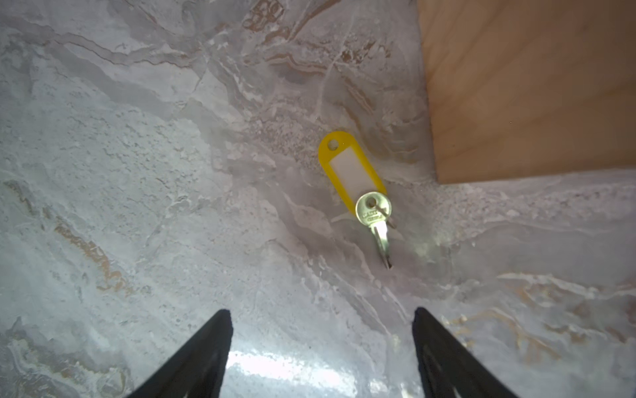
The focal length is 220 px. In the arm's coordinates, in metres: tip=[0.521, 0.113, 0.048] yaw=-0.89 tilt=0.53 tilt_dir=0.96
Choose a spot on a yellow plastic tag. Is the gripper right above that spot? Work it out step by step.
Yellow plastic tag: at (352, 174)
Where the gripper would land: (325, 293)
Gap right in the image ≈ 0.015 m
Gap up in the image ≈ 0.061 m
Image right, in the arm's axes = (cos(yaw), sin(yaw)) = (cos(-0.89), sin(-0.89)) = (0.629, -0.777)
Image up, in the arm's axes = (-sin(yaw), cos(yaw)) = (0.777, 0.629)
Move = gap right × image right + gap up × image up = 0.015 × (0.629, -0.777) + 0.061 × (0.777, 0.629) = (0.057, 0.027) m
Target = tip + move = (0.521, 0.113) + (0.057, 0.027) = (0.578, 0.140) m
Length of the move = √(0.057² + 0.027²) = 0.063 m
Lined up (within 0.02 m)? 0.063 ≥ 0.02, so no
